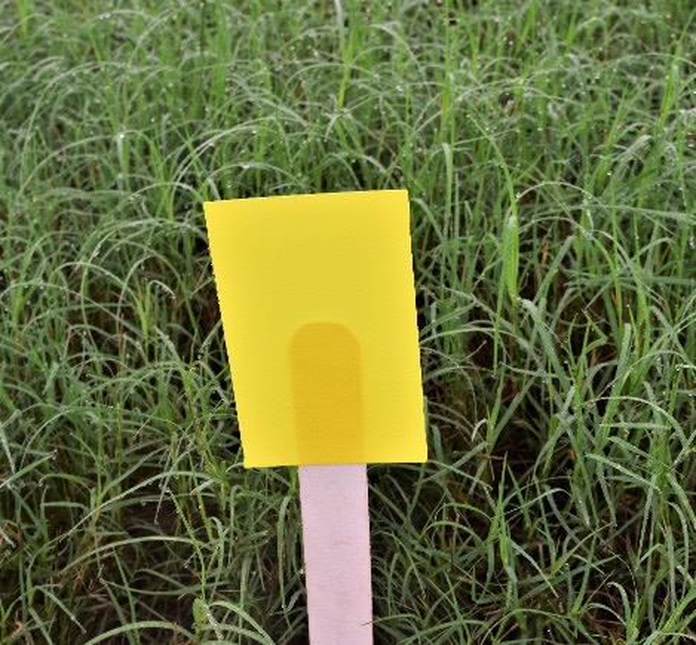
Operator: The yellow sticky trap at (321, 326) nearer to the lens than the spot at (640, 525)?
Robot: yes
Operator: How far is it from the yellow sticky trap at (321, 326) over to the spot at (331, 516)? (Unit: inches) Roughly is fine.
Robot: approximately 6 in
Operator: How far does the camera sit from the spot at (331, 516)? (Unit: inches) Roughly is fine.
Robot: approximately 44 in
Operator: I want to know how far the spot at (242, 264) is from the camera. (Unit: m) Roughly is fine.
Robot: approximately 1.08 m
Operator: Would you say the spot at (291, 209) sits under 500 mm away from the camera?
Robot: no
